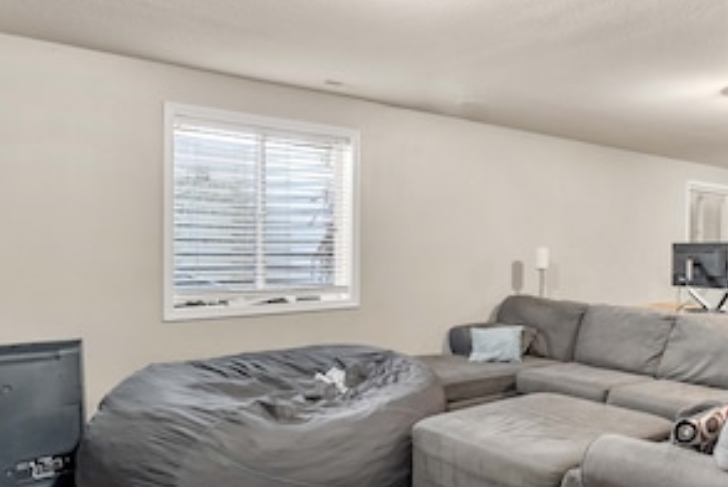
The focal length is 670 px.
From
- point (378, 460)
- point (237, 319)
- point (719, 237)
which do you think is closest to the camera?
point (378, 460)

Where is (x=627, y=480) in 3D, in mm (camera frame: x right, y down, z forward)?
(889, 806, 2121)

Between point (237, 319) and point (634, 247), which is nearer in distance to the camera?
point (237, 319)

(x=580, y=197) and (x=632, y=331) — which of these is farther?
(x=580, y=197)

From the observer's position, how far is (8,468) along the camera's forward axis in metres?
3.77

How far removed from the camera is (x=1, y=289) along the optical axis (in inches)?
158

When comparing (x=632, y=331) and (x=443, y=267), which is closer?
(x=632, y=331)

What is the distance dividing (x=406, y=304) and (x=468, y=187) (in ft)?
3.76

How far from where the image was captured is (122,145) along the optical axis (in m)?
4.33

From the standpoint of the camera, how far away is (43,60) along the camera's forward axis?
4138 mm

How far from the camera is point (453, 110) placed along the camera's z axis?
17.4 ft

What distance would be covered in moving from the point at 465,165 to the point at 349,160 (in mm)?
1105

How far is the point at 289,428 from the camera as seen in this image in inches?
124

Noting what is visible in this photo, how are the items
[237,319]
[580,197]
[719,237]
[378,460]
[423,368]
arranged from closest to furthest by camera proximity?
[378,460], [423,368], [237,319], [580,197], [719,237]

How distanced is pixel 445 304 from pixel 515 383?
1151 mm

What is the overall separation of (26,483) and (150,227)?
1.47m

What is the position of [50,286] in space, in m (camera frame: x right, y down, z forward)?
(-1.59, 0.24, 4.13)

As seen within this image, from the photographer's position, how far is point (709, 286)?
4.75 m

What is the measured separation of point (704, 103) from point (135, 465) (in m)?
4.13

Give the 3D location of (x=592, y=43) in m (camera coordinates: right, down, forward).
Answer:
(1.22, -1.07, 3.43)

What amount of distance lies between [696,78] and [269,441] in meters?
3.21

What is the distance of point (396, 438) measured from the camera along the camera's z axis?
3.34 meters

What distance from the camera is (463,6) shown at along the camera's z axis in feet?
10.1
